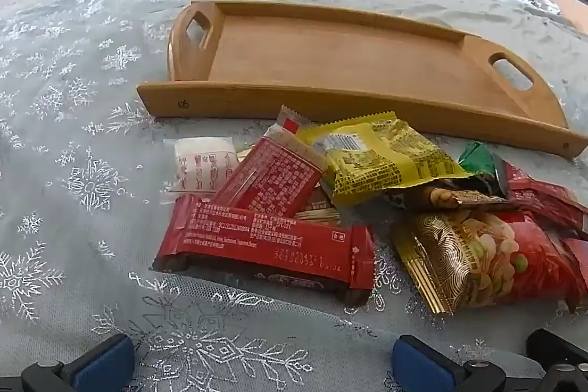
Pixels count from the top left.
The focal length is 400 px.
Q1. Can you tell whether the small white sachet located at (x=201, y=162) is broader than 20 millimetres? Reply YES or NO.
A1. YES.

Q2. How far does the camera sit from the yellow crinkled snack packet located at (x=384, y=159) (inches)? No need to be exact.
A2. 7 inches.

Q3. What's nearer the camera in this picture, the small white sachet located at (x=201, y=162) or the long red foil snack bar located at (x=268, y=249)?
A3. The long red foil snack bar.

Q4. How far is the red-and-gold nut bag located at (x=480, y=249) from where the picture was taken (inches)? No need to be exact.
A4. 6 inches.

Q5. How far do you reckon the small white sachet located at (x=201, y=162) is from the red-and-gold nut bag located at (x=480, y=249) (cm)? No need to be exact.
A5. 13 centimetres.

